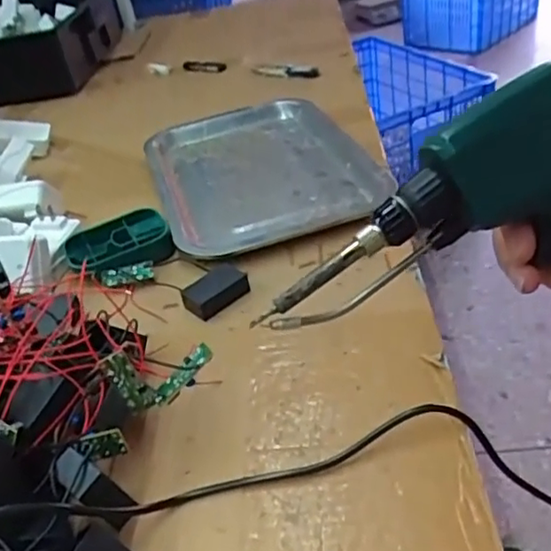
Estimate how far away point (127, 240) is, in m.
0.544
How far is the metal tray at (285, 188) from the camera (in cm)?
65.4
